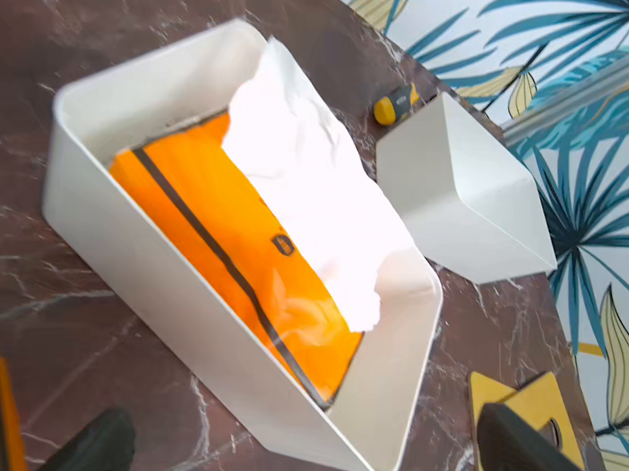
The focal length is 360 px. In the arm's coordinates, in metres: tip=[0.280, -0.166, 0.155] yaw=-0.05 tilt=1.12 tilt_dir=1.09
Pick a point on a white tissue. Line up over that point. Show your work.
White tissue: pixel (309, 173)
Spot straight below the gripper: (127, 419)
Gap right in the image ≈ 0.038 m
Gap up in the image ≈ 0.111 m
Image right, in the arm's axes = (cos(yaw), sin(yaw)) = (cos(-0.05), sin(-0.05)) = (0.999, -0.050)
Image up, in the arm's axes = (-sin(yaw), cos(yaw)) = (0.050, 0.999)
Move = gap right × image right + gap up × image up = 0.038 × (0.999, -0.050) + 0.111 × (0.050, 0.999) = (0.044, 0.109) m
Target = tip + move = (0.280, -0.166) + (0.044, 0.109) = (0.324, -0.057) m
Distance to move = √(0.044² + 0.109²) = 0.118 m
Lined up already (within 0.02 m)? 0.118 ≥ 0.02, so no
